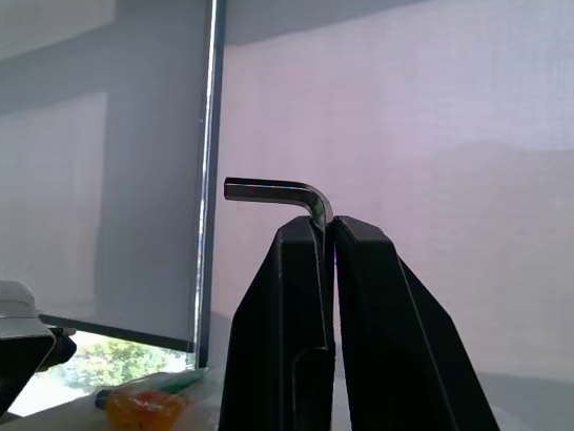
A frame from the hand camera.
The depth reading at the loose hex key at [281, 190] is 4.2 inches.
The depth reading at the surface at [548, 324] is 22.9 inches.
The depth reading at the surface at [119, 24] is 36.0 inches.
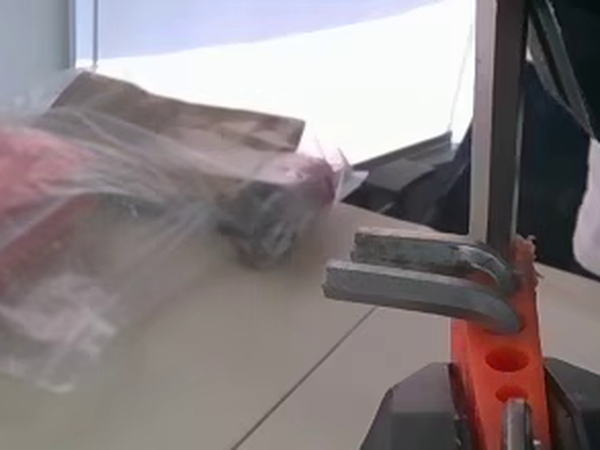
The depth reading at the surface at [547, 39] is 3.2 inches.
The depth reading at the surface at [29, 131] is 22.8 inches.
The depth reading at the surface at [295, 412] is 16.9 inches.
